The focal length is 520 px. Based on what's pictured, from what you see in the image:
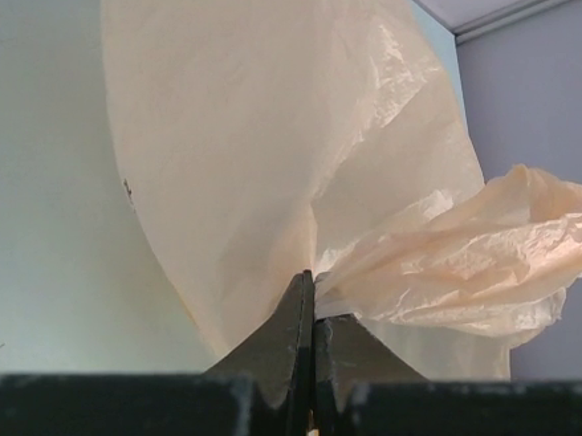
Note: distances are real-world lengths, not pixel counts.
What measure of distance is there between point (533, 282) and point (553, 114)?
912mm

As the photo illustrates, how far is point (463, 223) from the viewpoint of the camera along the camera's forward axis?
0.12m

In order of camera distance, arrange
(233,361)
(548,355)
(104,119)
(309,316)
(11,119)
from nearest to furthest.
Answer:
(233,361), (309,316), (11,119), (104,119), (548,355)

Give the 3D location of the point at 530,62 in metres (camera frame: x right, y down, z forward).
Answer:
(0.448, -0.289, 0.941)

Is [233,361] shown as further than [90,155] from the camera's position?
No

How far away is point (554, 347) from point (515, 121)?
16.53 inches

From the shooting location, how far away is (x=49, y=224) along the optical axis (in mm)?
331

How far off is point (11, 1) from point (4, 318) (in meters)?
0.20

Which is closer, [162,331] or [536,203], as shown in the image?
[536,203]

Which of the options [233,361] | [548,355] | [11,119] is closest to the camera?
[233,361]

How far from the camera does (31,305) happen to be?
31.4cm

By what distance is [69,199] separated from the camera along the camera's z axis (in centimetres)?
34.4

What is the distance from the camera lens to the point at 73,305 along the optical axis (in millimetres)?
333

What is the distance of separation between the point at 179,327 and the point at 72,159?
141mm

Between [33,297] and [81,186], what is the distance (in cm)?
7.9

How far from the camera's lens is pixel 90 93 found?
36.9cm

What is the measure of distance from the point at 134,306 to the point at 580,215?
1.005 feet

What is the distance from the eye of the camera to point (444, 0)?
91.8 centimetres

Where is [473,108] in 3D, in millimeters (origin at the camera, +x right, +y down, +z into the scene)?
(363, -218, 1008)

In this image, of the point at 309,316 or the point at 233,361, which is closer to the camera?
the point at 233,361

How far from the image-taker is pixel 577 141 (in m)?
0.88

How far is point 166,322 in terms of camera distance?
1.254 feet

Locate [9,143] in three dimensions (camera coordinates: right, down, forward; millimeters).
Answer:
(-170, -45, 322)
